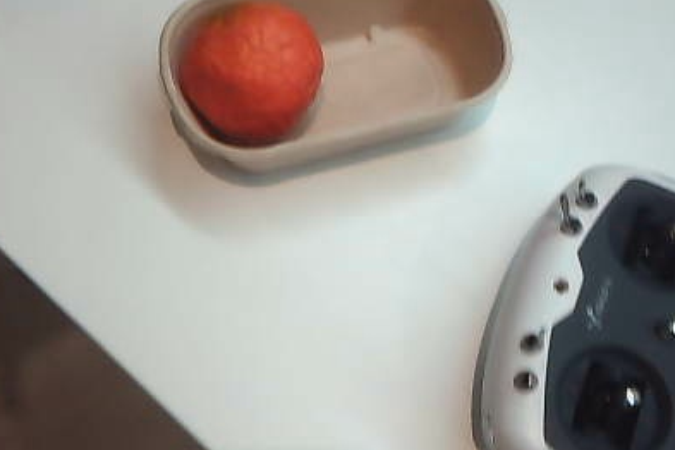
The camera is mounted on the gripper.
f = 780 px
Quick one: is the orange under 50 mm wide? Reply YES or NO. NO
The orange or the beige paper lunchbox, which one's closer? the orange
